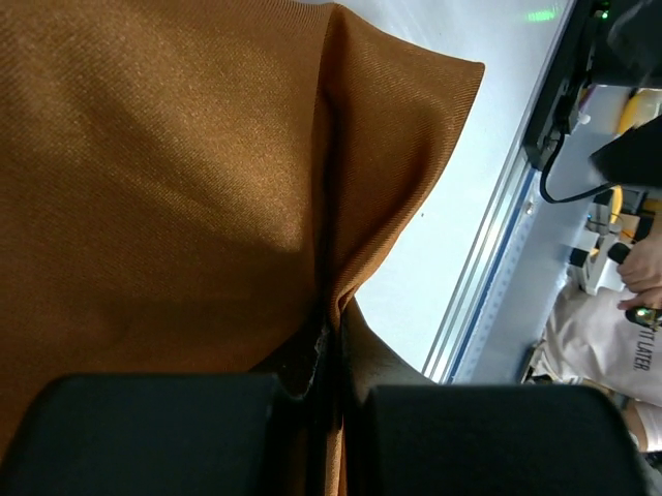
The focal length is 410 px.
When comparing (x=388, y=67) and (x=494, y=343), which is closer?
(x=388, y=67)

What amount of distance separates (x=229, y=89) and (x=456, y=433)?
0.086 m

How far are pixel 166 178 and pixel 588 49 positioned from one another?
0.310 m

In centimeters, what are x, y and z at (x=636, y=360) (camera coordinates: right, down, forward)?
(70.6, 25.9, 94.3)

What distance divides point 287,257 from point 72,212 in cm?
5.5

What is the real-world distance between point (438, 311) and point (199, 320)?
0.188 meters

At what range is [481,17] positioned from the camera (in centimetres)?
18.0

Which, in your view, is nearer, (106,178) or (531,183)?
(106,178)

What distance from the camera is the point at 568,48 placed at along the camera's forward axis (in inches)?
10.83

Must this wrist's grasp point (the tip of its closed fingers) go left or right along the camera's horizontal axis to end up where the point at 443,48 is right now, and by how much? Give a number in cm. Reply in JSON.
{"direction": "right", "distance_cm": 4.5}

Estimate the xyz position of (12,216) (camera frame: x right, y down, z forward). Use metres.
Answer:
(-0.056, -0.006, 0.070)

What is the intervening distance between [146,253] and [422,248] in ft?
0.493

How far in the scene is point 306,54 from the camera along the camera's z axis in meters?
0.105

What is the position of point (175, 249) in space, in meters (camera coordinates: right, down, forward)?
(-0.037, 0.000, 0.093)

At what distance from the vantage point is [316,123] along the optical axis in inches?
4.58

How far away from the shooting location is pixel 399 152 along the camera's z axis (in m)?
0.114

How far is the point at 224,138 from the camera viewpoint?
0.308 ft

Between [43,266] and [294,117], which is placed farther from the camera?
[294,117]

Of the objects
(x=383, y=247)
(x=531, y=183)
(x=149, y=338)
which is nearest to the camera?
(x=149, y=338)

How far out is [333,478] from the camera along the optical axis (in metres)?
0.104

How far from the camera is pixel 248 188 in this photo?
0.102 metres

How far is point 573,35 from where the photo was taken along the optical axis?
274 mm

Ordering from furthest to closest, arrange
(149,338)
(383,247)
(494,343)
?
1. (494,343)
2. (383,247)
3. (149,338)

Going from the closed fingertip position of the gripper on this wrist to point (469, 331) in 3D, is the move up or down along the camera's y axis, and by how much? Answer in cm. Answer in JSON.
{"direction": "down", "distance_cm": 4.7}

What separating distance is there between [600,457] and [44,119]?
0.088m

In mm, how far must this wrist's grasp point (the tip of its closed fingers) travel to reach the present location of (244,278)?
47

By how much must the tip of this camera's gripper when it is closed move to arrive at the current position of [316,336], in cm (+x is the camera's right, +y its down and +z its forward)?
(-0.4, 0.3, -4.6)
